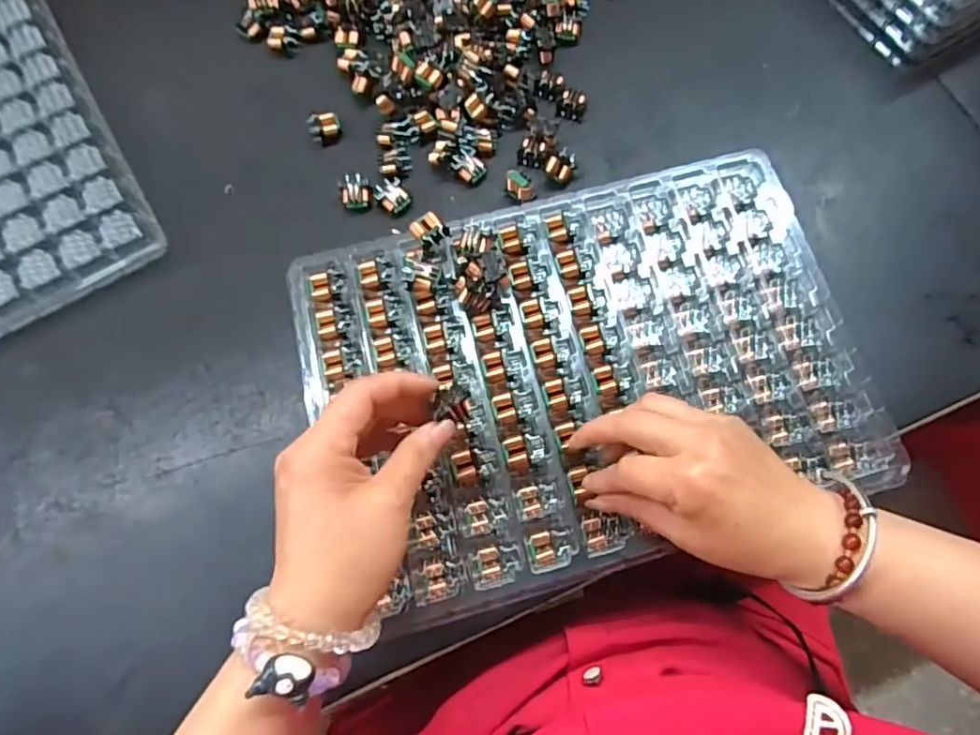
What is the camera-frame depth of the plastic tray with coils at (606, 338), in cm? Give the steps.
Edges: (309, 422), (817, 266)
Actual size across the view ≈ 33.3 cm
Size in pixels = sqrt((817 - 309)^2 + (422 - 266)^2) = 531 px
Focal length ≈ 570 px
Distance from the camera = focal length * actual size / size in pixels = 570 * 33.3 / 531 = 35.7 cm
